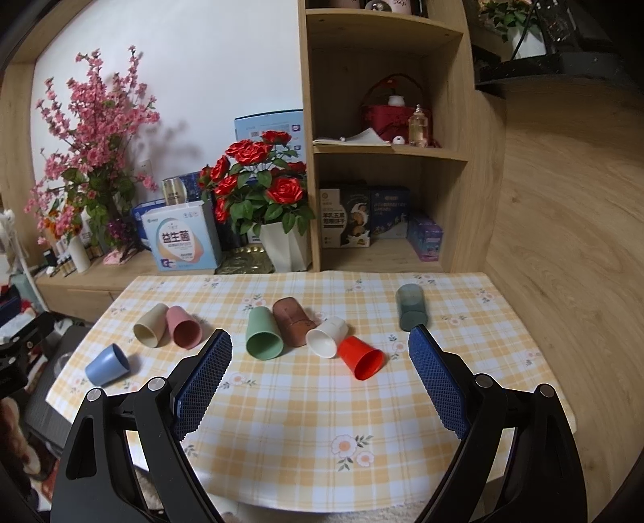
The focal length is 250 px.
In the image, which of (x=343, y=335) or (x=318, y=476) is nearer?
(x=318, y=476)

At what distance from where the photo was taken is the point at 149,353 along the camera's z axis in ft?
1.505

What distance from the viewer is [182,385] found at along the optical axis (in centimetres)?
7.1

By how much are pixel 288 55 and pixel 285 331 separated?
94.3cm

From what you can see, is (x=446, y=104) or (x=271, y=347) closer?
(x=271, y=347)

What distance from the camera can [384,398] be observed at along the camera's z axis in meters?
0.369

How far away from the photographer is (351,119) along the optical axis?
0.783m

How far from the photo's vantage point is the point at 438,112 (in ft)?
2.066

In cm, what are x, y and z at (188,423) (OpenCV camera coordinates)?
(-4.5, 5.5, 6.6)

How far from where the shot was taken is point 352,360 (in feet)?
1.297

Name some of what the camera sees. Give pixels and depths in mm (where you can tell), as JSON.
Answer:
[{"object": "wooden wall", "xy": [564, 241]}, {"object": "pink blossom plant", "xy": [96, 169]}, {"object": "printed box", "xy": [181, 241], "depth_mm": 777}, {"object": "yellow checked tablecloth", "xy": [305, 410], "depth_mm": 362}]

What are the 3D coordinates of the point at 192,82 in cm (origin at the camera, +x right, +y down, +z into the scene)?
(-52.1, -76.7, 72.1)

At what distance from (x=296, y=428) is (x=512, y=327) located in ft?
1.782

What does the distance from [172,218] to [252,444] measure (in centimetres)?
73.1

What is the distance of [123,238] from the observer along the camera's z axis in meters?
0.949

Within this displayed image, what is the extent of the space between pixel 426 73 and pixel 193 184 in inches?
37.03

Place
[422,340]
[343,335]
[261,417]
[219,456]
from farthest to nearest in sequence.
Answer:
[343,335]
[261,417]
[219,456]
[422,340]

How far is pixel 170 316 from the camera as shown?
491 millimetres
